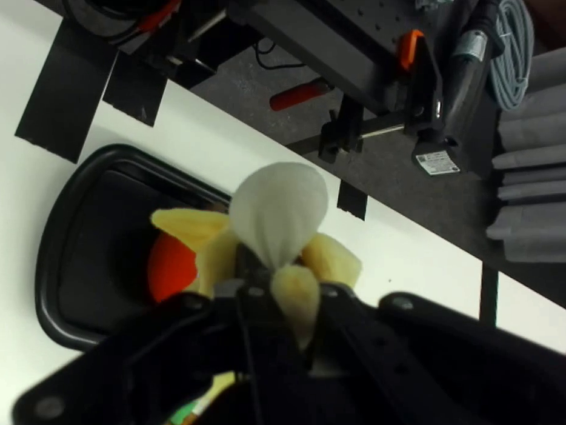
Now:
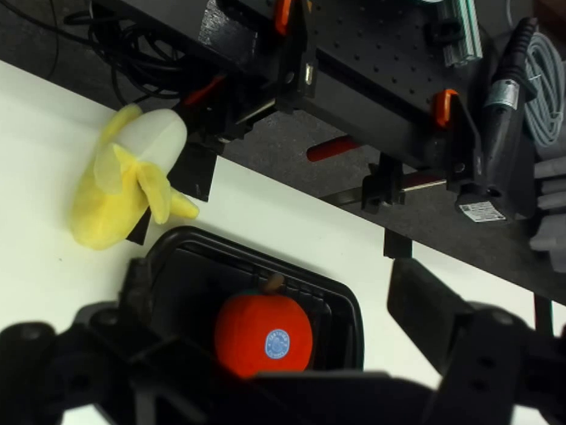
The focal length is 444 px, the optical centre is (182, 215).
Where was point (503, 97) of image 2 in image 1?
[470, 47]
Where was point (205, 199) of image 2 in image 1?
[150, 123]
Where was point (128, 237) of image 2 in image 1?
[61, 154]
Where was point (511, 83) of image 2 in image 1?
[480, 35]
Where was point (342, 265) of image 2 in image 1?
hidden
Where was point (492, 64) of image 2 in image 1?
[463, 16]
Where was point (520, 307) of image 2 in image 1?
[467, 273]
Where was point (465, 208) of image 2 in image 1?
[421, 159]
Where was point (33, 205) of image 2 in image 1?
out of view
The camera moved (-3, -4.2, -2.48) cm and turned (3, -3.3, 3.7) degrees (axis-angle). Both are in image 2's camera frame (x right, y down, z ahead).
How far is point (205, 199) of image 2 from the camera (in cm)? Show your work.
In image 1: (150, 123)
Lens distortion: small
With the camera's turn undone = (150, 123) rotated by (-3, 3.3, -3.7) degrees = (171, 149)
Parallax in y = 149 - 199 = -50 px
Pixels from centre = 149 - 215 = -66 px
Depth = (focal length * move down - pixels from centre * move ahead) / parallax = (444 * (-4.2) - (-66) * (-2.48)) / (-50) = (-1864.8 - 163.68) / (-50) = -2028.48 / (-50) = 40.6 cm
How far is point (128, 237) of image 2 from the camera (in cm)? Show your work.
In image 1: (61, 154)
Lens distortion: small
With the camera's turn undone = (61, 154) rotated by (-3, 3.3, -3.7) degrees = (86, 185)
Parallax in y = 185 - 237 = -52 px
Pixels from centre = 185 - 215 = -30 px
Depth = (focal length * move down - pixels from centre * move ahead) / parallax = (444 * (-4.2) - (-30) * (-2.48)) / (-52) = (-1864.8 - 74.4) / (-52) = -1939.2 / (-52) = 37.3 cm
